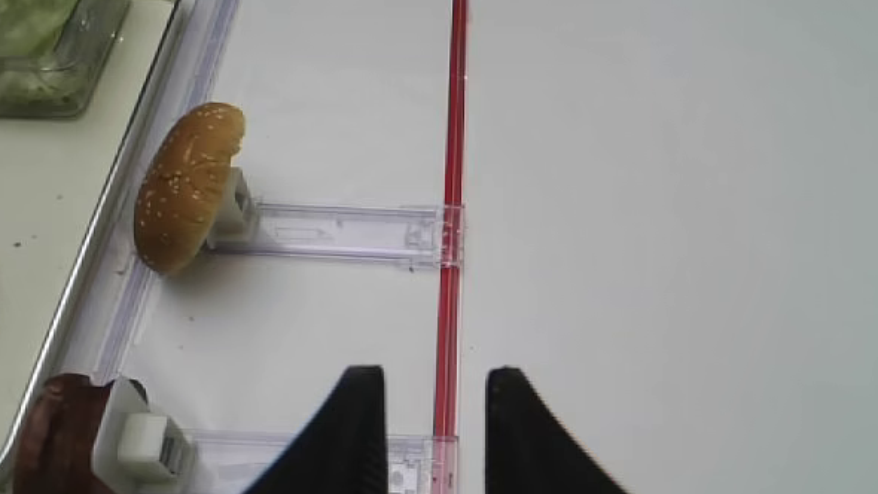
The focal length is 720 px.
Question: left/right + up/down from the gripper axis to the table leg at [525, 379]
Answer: Not in frame

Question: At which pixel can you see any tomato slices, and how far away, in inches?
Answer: Not in frame

Question: Tell me how far into the scene the red strip at [454, 186] sits, measured from the camera.
Answer: 16.8 inches

Question: Give the pixel coordinates of a small white block.
Answer: [139, 442]

